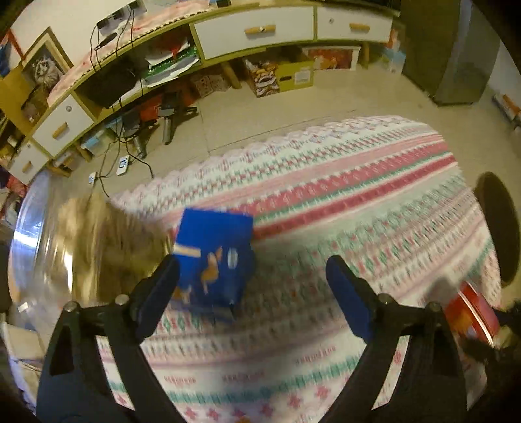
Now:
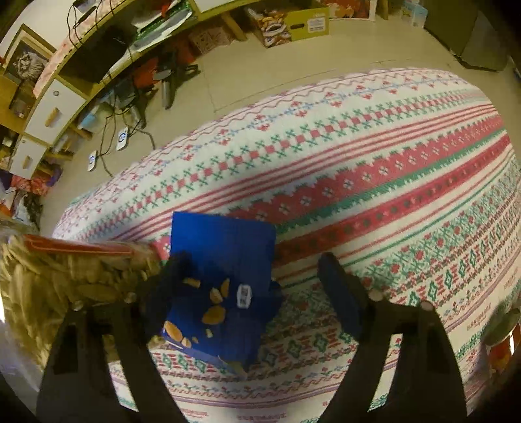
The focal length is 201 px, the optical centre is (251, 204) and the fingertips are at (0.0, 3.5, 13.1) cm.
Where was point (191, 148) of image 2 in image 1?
[203, 171]
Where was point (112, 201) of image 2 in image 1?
[137, 203]
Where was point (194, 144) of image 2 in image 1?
[205, 168]
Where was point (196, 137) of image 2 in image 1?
[206, 164]
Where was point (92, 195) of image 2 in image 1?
[115, 199]
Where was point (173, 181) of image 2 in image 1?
[190, 190]
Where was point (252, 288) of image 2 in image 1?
[237, 252]
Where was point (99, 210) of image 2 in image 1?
[124, 209]
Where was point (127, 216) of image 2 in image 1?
[150, 213]
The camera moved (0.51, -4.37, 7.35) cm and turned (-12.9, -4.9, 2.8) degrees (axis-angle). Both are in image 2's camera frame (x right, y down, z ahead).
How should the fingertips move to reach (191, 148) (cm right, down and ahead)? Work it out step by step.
Same point in image 1: (203, 171)
Lens distortion: small
With the camera's turn undone = (203, 171) rotated by (12.9, 4.9, -2.8) degrees = (216, 125)
Disparity in x = 216 - 191 = 25 px
Pixels from centre = 216 - 251 = -35 px
Depth = (focal length × move right - pixels from centre × move ahead) / disparity = (201 × 0.51 - (-35) × 7.35) / 25 = (102.51 - (-257.25)) / 25 = 359.76 / 25 = 14.4 cm
Right of the camera ≈ -4.6 cm
Down from the camera ≈ -4.3 cm
From the fingertips = (right, down, depth) - fingertips = (-4.6, -4.3, 14.4) - (0.0, 3.5, 13.1) = (-4.6, -7.8, 1.3) cm
Is that point where the fingertips would close? no
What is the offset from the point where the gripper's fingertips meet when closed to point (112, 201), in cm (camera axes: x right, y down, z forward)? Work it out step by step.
Same point in image 1: (137, 203)
Lens distortion: too large to triangulate
Estimated depth ≈ 15.3 cm
Right of the camera ≈ -12.8 cm
Down from the camera ≈ -0.3 cm
From the fingertips = (right, down, depth) - fingertips = (-12.8, -0.3, 15.3) - (0.0, 3.5, 13.1) = (-12.8, -3.8, 2.2) cm
Is that point where the fingertips would close? no
